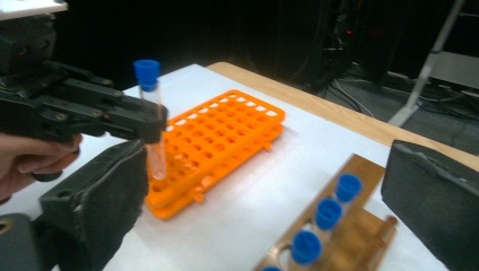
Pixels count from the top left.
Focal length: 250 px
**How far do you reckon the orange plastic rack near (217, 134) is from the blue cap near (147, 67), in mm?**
194 mm

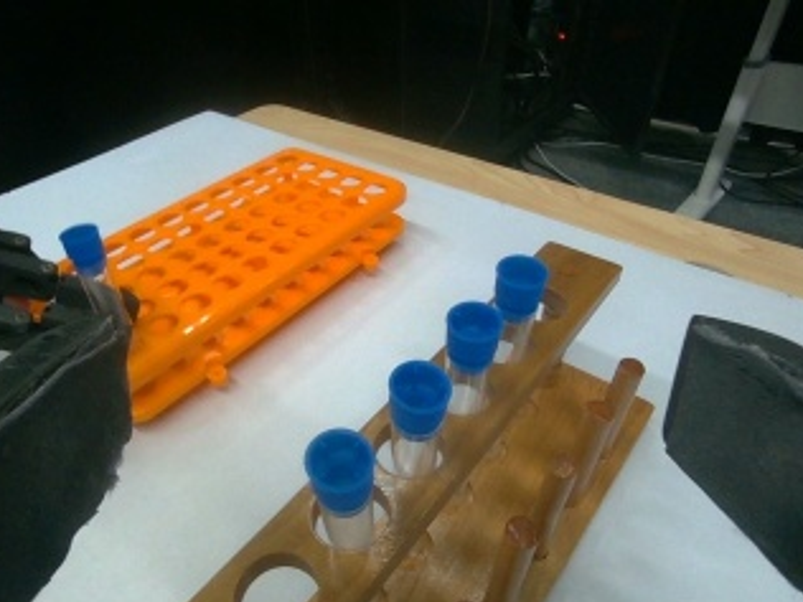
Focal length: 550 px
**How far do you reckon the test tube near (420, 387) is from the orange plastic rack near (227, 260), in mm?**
211 mm

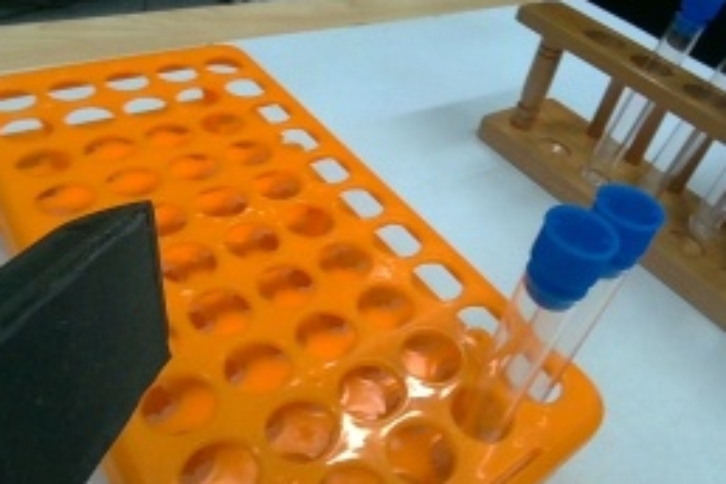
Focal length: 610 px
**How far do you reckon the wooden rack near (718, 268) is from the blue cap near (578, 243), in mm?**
209 mm

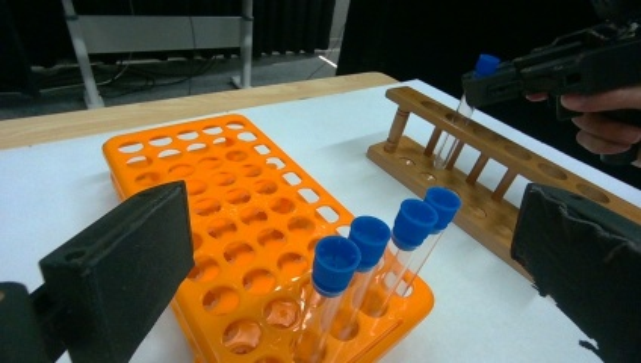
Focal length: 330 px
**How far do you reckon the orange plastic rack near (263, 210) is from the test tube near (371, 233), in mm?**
111 mm

